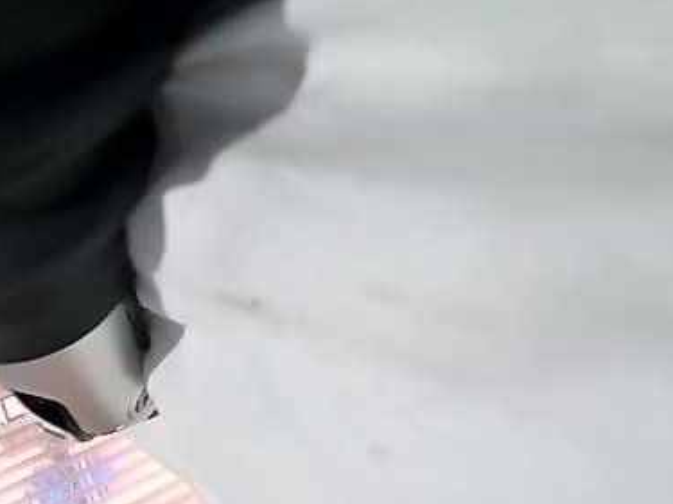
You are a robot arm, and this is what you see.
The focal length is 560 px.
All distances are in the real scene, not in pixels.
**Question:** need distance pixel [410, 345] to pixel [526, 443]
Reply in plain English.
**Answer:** The direct distance between pixel [410, 345] and pixel [526, 443] works out to 17 mm.

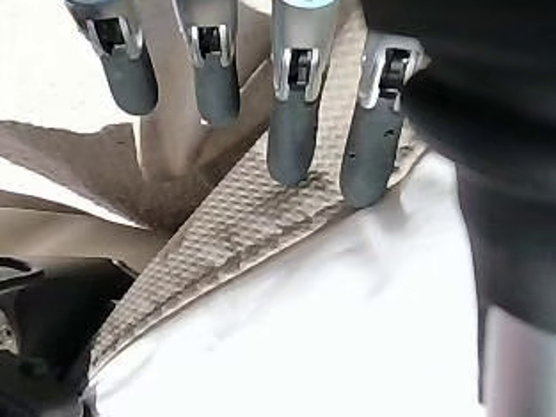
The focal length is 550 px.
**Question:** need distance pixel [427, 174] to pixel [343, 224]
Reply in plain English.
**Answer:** The direct distance between pixel [427, 174] and pixel [343, 224] works out to 27 mm.

